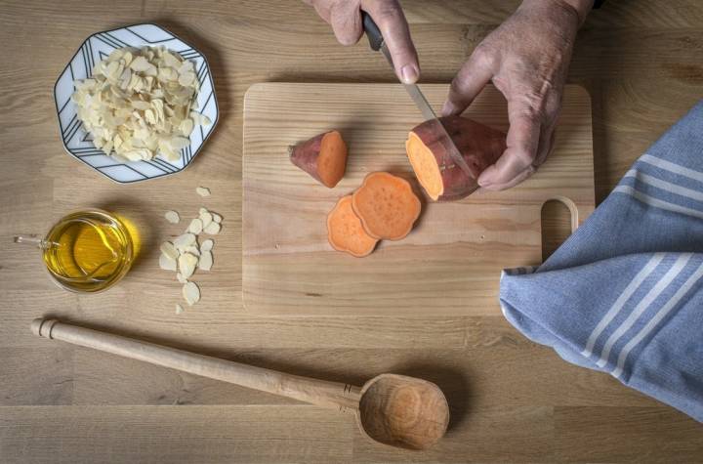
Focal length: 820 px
Input: Could a parallel gripper set to 7 centimeters close around the pile of sliced almond @ (x=141, y=104)?
Output: Nope
Input: Depth to the blue striped bowl @ (x=83, y=71), please. Measure in centimetres.
Output: 79.2 centimeters
Input: Report the longest visible dimension of the knife. Measure in centimetres.
Output: 17.5 centimeters
